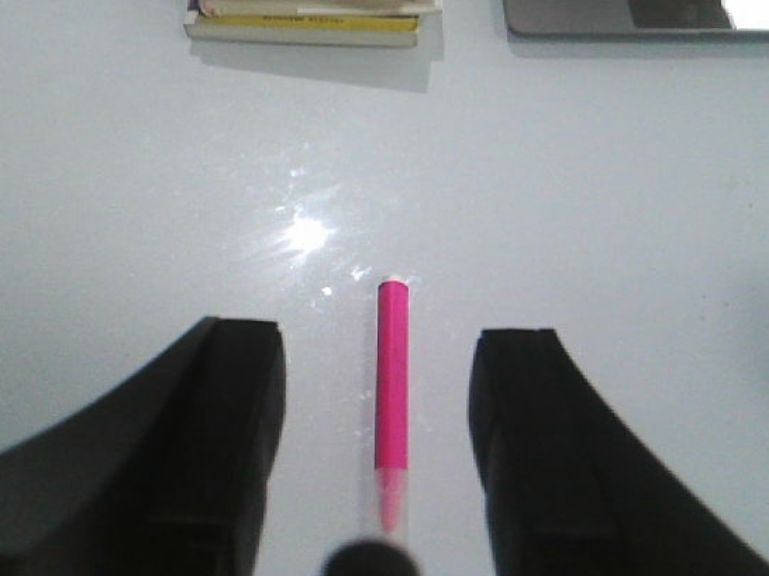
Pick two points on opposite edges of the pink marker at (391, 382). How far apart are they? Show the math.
Real span ≈ 12.1 cm
Opposite edges: (391, 278), (391, 537)
Span in the image = 537 - 278 = 259 px
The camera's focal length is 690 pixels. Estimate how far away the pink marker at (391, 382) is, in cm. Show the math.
Distance = focal length · real span / span in the image = 690 · 12.1 / 259 = 32.2 cm
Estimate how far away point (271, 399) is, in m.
0.10
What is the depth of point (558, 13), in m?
0.47
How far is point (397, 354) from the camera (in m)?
0.34
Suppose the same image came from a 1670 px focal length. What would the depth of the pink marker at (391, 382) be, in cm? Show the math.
Distance = focal length · real span / span in the image = 1670 · 12.1 / 259 = 78.0 cm
